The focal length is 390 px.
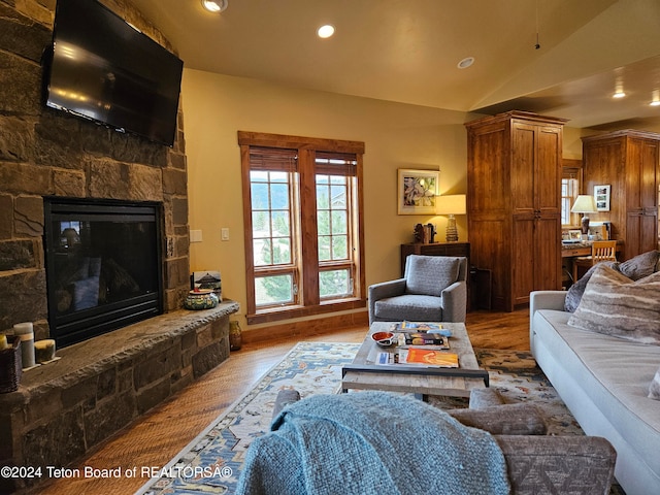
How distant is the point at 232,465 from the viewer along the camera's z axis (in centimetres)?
193

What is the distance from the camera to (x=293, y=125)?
4199 millimetres

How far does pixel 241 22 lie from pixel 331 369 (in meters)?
2.90

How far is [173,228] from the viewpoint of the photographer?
130 inches

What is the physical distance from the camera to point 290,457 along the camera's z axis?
744mm

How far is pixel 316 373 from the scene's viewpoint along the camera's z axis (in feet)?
10.1

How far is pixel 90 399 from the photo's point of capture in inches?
85.6

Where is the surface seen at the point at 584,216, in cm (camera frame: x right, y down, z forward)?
(425, -53, 655)

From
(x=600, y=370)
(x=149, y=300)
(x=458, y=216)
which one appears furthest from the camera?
(x=458, y=216)

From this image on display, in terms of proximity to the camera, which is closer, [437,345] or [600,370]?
[600,370]

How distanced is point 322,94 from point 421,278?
228 centimetres

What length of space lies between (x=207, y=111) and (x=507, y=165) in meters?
3.50

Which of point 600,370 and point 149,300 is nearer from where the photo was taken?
point 600,370

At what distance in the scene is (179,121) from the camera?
337cm

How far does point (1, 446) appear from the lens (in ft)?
5.78

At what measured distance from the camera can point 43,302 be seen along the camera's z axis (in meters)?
2.20

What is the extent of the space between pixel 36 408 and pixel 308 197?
3.02 metres

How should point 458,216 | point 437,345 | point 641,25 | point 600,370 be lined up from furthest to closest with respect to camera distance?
point 458,216, point 641,25, point 437,345, point 600,370

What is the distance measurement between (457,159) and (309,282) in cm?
265

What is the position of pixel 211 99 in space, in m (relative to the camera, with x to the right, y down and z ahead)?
(-1.14, -1.43, 3.79)

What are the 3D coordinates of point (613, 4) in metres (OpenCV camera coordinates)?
(2.72, -2.33, 3.77)

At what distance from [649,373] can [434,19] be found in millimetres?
3199

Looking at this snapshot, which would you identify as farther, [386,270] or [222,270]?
[386,270]
